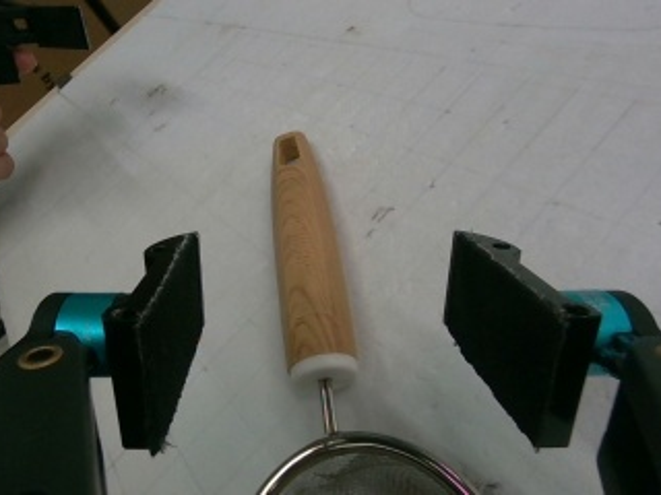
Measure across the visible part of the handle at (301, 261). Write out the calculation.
True span ≈ 2.2 cm
Edges: (277, 266), (338, 255)
Apparent span = √((338 − 277)² + (266 − 255)²) = 62 px
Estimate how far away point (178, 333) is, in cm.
8.6
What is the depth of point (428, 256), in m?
0.152
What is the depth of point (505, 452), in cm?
11.0
